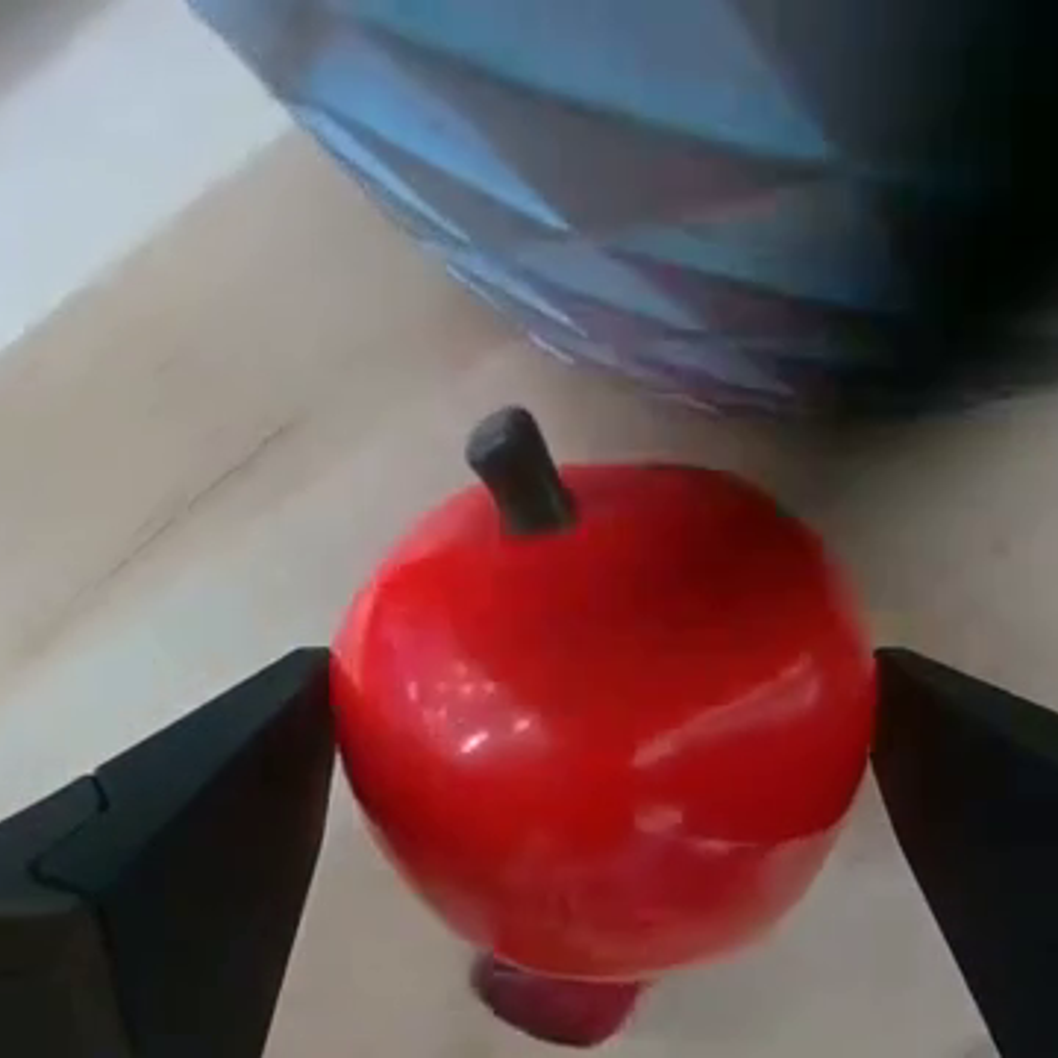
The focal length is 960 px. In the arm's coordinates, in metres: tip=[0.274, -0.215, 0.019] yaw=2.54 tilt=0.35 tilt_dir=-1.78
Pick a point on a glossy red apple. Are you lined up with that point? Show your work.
Glossy red apple: at (601, 721)
Where the gripper would land: (627, 685)
Gap right in the image ~ -0.002 m
Gap up in the image ~ 0.002 m
Image right, in the arm's axes = (cos(yaw), sin(yaw)) = (cos(2.54), sin(2.54)) = (-0.824, 0.566)
Image up, in the arm's axes = (-sin(yaw), cos(yaw)) = (-0.566, -0.824)
Move = gap right * image right + gap up * image up = -0.002 * (-0.824, 0.566) + 0.002 * (-0.566, -0.824) = (0.001, -0.003) m
Target = tip + move = (0.274, -0.215) + (0.001, -0.003) = (0.275, -0.218) m
Distance to move = sqrt(0.001**2 + (-0.003)**2) = 0.003 m
Lined up (within 0.02 m)? 0.003 < 0.02, so yes
